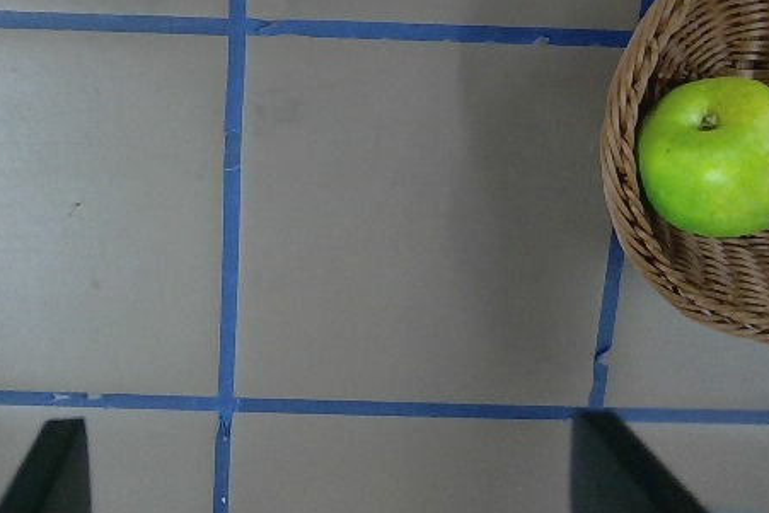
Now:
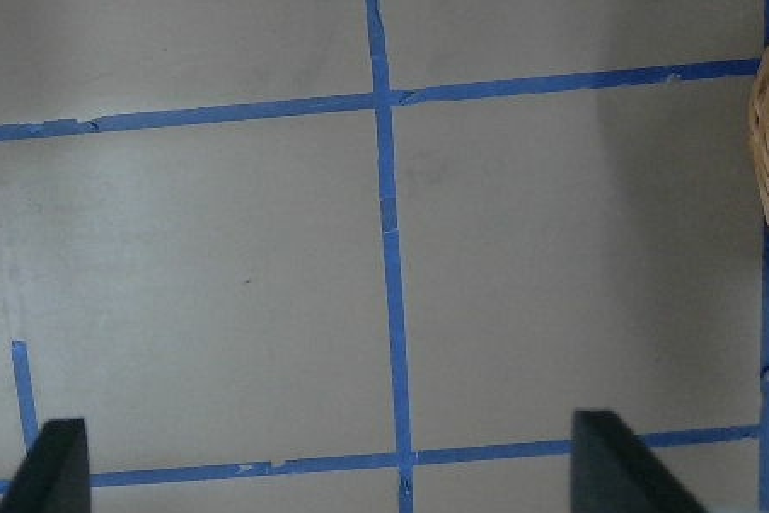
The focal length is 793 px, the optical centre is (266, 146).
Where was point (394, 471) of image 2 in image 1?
[214, 415]
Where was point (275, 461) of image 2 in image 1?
[92, 393]
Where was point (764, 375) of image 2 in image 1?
[598, 358]
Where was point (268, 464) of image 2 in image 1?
[84, 395]
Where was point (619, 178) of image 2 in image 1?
[475, 139]
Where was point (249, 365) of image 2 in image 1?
[72, 291]
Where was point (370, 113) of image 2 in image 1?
[223, 39]
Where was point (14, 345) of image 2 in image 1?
out of view
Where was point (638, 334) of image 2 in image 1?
[476, 302]
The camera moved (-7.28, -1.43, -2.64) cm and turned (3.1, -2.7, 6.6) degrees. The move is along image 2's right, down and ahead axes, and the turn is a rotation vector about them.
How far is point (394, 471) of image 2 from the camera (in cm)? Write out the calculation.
In image 1: (214, 415)
Lens distortion: small
With the camera's turn undone = (214, 415) rotated by (-3.1, 2.7, -6.6) degrees = (285, 466)
Parallax in x = 285 - 394 = -109 px
Pixels from centre = 285 - 266 = 19 px
Depth = (focal length * move right - pixels from centre * move ahead) / parallax = (793 * (-7.28) - 19 * (-2.64)) / (-109) = (-5773.04 - (-50.16)) / (-109) = -5722.88 / (-109) = 52.5 cm
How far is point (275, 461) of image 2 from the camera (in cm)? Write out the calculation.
In image 1: (92, 393)
Lens distortion: small
With the camera's turn undone = (92, 393) rotated by (-3.1, 2.7, -6.6) degrees = (160, 455)
Parallax in x = 160 - 275 = -115 px
Pixels from centre = 160 - 266 = -106 px
Depth = (focal length * move right - pixels from centre * move ahead) / parallax = (793 * (-7.28) - (-106) * (-2.64)) / (-115) = (-5773.04 - 279.84) / (-115) = -6052.88 / (-115) = 52.6 cm
